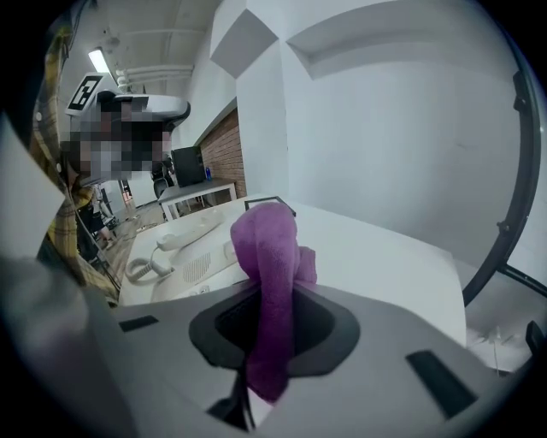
The cloth at (x=267, y=283) or the spot at (x=248, y=140): which one is farther away from the camera?
1. the spot at (x=248, y=140)
2. the cloth at (x=267, y=283)
-> 1.
From the viewpoint of this shot, is the spot at (x=269, y=290) under 1.4 in away?
1. Yes
2. No
-> 2.
the spot at (x=249, y=142) or the spot at (x=199, y=166) nearer to camera
1. the spot at (x=199, y=166)
2. the spot at (x=249, y=142)
-> 2.
How far is the spot at (x=391, y=245) from me, looking through this camera?
1. 2 in
2. 9 in
3. 5 in
-> 2.
Does the camera see the spot at (x=286, y=141) from a shorter distance than the spot at (x=200, y=240)?
1. Yes
2. No
-> 2.
how far between the spot at (x=286, y=141) and the cloth at (x=267, y=283)
1. 20 in
2. 9 in
-> 1.
